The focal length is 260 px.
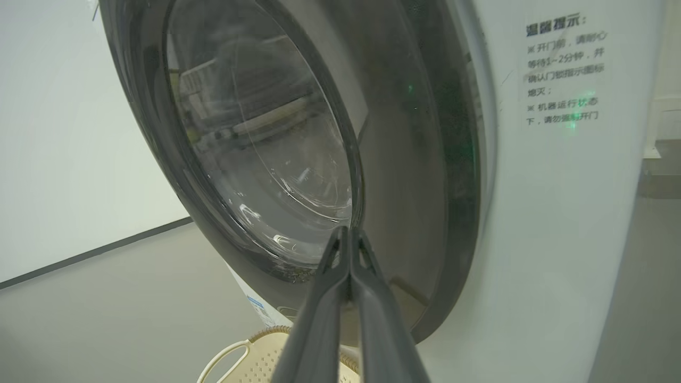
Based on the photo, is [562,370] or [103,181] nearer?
[562,370]

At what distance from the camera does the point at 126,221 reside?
1.344 meters

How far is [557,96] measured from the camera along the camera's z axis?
99 mm

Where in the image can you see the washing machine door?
[256,138]

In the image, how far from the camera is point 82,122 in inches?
45.97

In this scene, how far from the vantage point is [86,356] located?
0.705m

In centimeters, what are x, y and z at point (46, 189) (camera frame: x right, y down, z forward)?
(-136.6, -0.3, 116.2)

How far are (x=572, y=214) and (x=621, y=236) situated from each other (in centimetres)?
2.0

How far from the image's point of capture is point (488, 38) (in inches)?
4.12

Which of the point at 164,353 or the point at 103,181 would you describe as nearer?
the point at 164,353

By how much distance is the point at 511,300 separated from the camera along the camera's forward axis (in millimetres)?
156

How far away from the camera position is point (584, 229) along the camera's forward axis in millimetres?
115

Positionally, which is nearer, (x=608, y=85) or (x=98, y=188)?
(x=608, y=85)

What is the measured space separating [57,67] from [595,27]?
5.634ft

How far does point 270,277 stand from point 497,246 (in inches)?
9.85

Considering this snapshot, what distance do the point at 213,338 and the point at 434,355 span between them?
62.9 centimetres

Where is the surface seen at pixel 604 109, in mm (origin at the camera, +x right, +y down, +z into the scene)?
(98, -30, 92)

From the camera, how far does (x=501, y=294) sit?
158mm
